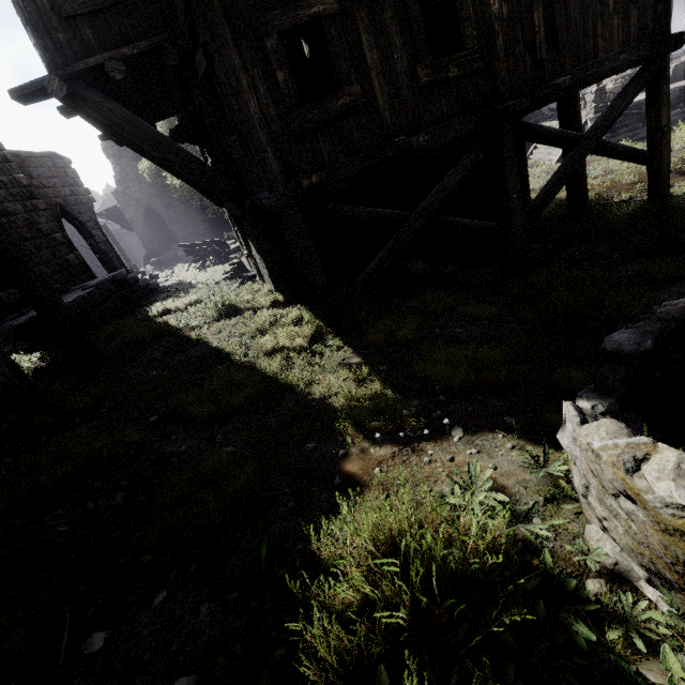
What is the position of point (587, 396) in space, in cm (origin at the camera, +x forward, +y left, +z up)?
(223, -159, -35)

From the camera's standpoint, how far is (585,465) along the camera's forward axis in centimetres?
180

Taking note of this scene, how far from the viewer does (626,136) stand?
53.6 ft

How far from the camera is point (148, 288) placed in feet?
43.9

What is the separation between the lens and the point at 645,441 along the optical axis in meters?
1.50

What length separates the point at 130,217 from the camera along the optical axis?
29.4 metres

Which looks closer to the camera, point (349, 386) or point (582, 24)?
point (349, 386)

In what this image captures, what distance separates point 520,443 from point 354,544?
1.60m

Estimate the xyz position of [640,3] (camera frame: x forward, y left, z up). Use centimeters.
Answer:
(696, -606, 689)

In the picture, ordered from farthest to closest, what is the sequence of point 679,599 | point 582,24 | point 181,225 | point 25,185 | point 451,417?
point 181,225
point 25,185
point 582,24
point 451,417
point 679,599

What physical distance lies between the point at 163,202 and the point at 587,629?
35.1 metres

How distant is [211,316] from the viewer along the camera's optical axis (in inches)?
323

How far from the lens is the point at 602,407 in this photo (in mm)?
2102

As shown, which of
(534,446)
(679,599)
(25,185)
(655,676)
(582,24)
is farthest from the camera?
(25,185)

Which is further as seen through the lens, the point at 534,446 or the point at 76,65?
the point at 76,65

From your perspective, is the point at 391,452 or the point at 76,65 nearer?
the point at 391,452

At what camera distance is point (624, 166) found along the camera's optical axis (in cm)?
1356

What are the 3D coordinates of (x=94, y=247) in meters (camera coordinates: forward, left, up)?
(16.91, 12.23, 4.68)

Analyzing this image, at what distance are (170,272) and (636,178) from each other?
903 inches

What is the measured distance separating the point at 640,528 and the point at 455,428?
5.03 feet

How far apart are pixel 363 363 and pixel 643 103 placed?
72.2 ft

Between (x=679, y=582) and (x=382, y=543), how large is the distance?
1242 millimetres

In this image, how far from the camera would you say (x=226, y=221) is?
32156 mm
